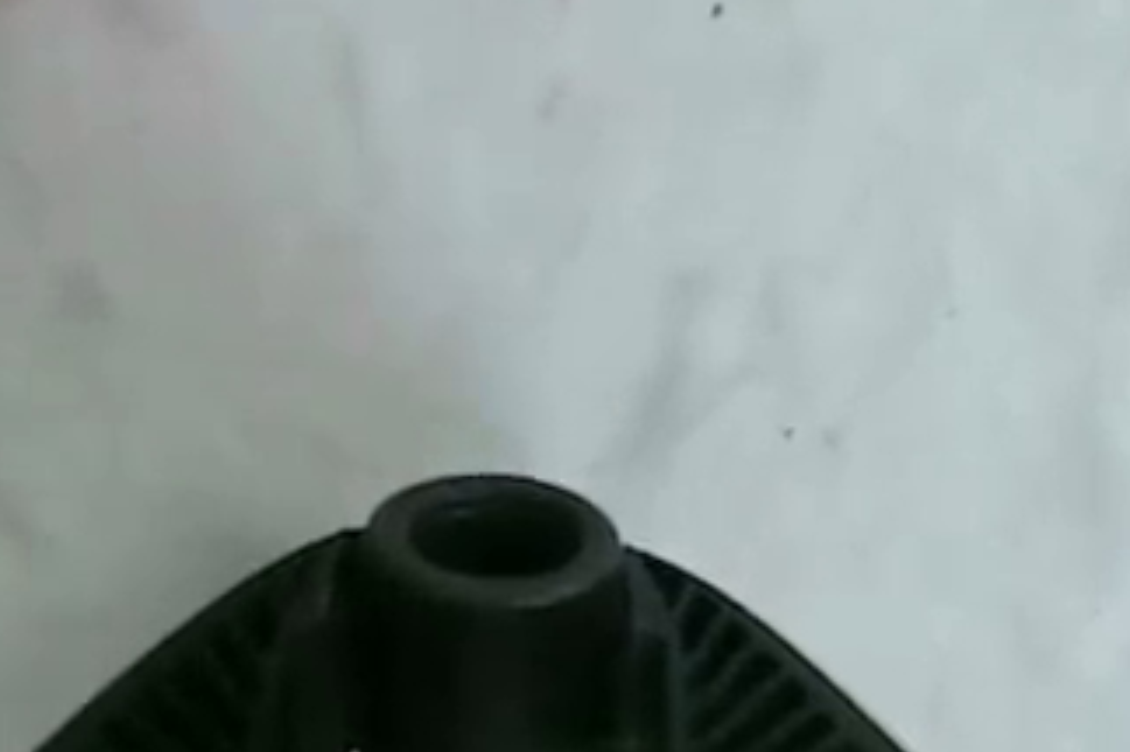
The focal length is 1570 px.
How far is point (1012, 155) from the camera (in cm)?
16.2
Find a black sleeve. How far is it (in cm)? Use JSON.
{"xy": [477, 739], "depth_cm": 12.2}
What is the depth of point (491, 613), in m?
0.118
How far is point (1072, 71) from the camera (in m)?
0.163
